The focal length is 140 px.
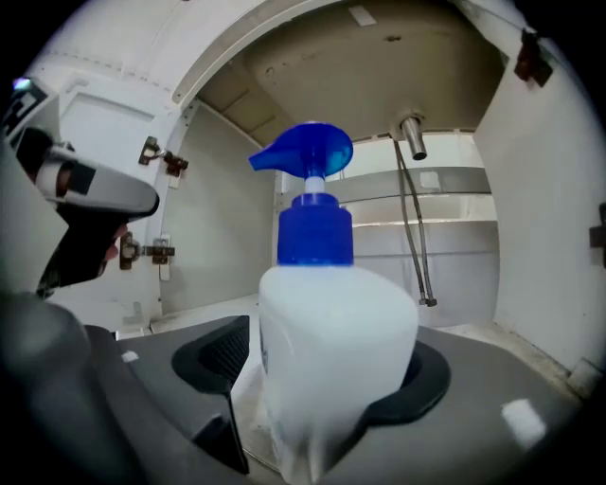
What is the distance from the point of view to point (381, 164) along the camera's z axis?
18.68 inches

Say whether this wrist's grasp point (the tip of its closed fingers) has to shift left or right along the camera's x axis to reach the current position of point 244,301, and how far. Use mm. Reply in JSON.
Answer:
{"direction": "left", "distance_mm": 148}

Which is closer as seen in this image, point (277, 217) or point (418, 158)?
point (418, 158)

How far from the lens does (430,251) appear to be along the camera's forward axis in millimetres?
327

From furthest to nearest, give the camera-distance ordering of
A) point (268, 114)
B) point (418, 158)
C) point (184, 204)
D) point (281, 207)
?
point (281, 207)
point (268, 114)
point (184, 204)
point (418, 158)

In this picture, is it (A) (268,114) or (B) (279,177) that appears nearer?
(A) (268,114)

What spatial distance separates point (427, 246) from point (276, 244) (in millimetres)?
501

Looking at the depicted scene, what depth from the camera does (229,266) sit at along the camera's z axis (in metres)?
0.360

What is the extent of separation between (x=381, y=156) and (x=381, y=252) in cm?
38.8

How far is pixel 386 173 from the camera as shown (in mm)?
361

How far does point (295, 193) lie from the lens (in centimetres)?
52.1

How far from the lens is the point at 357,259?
43.5cm

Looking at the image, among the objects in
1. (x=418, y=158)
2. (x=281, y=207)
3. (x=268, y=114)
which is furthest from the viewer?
(x=281, y=207)

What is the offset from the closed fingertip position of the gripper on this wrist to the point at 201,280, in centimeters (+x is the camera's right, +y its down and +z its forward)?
(-23.0, 3.0, 18.0)

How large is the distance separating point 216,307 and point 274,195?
1.409 feet

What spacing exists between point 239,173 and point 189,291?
1.134ft

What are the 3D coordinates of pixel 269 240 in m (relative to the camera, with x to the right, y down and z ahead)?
(-0.124, -0.018, 0.512)

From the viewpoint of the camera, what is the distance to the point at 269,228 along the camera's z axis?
513mm

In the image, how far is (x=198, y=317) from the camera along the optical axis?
0.223 metres

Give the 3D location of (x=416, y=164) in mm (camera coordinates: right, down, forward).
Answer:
(365, -262, 354)

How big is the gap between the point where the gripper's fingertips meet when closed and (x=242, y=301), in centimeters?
30.4

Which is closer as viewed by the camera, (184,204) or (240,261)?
(184,204)

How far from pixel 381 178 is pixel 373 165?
0.178 meters

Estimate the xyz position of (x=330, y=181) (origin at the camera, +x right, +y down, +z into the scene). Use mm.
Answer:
(93, -214, 451)

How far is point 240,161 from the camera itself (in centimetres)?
38.6

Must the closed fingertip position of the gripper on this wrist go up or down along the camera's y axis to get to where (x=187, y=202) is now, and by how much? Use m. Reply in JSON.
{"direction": "up", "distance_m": 0.148}

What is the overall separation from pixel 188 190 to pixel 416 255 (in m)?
0.551
